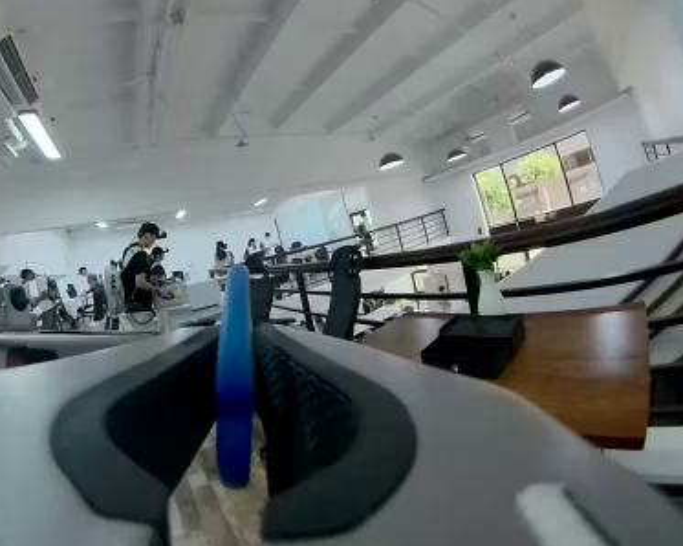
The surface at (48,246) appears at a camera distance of 3.4 m.
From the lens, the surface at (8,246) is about 2.6 m away.
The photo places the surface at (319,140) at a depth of 5.8 m.
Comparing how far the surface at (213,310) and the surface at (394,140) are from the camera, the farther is the surface at (394,140).
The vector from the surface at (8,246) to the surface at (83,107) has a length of 3.2 m.
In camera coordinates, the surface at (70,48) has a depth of 1.2 m.
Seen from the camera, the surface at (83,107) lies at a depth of 2.1 m.
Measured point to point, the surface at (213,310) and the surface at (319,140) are 4.7 m apart.
